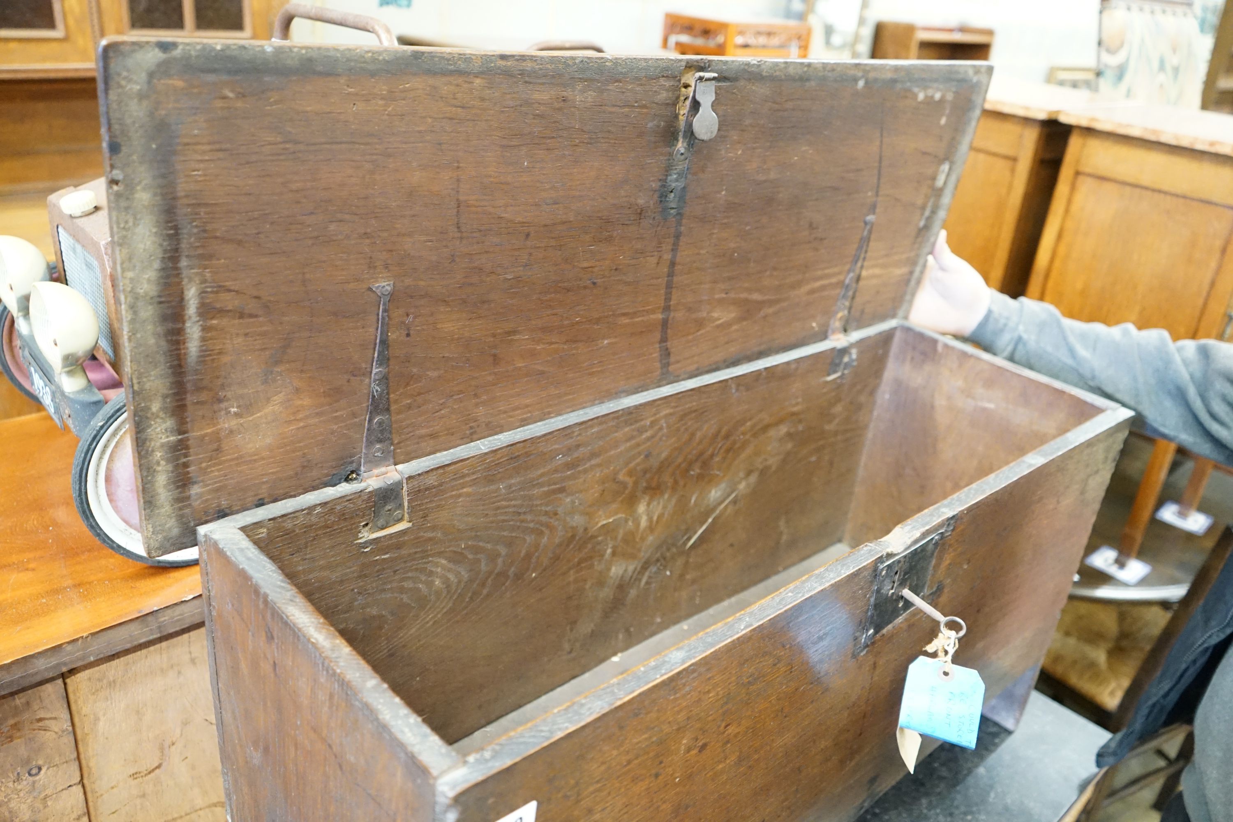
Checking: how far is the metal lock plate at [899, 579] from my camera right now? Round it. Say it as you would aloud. One hundred fifteen centimetres.
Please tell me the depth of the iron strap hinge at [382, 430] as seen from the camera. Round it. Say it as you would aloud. One hundred sixteen centimetres.
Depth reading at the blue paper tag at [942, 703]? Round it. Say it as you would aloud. One hundred seventeen centimetres.
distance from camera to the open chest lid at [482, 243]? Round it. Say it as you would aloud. One hundred fourteen centimetres.
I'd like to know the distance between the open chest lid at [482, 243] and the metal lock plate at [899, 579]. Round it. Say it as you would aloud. Forty-eight centimetres.
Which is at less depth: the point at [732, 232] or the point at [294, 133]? The point at [294, 133].
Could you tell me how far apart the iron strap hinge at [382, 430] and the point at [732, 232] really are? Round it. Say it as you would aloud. Forty-four centimetres.
